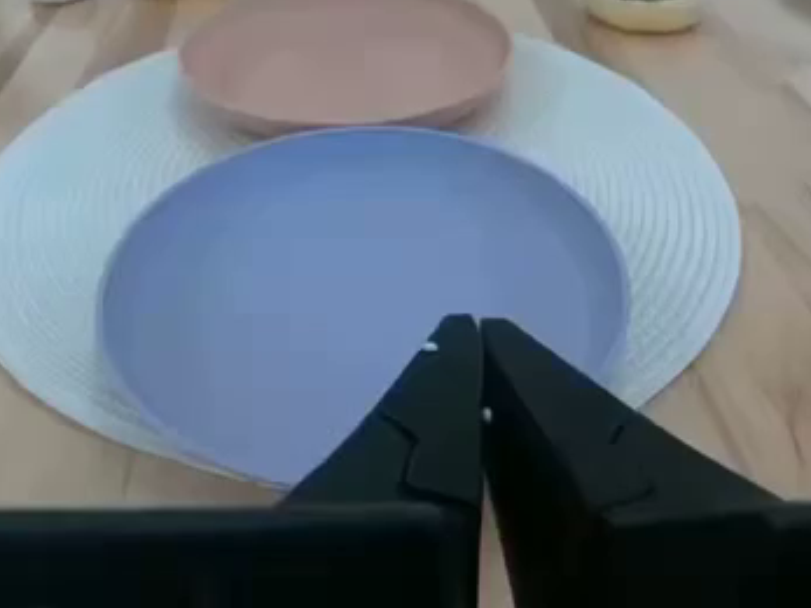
Sliding the purple plate seen at x=351, y=232 over to the pink plate seen at x=363, y=50 would move it in the image in this vertical direction: up.
Horizontally, the gripper falls on this side of the purple plate seen at x=351, y=232 in the photo: right
The correct sideways move for the gripper to line up with the pink plate seen at x=363, y=50 is to the left.
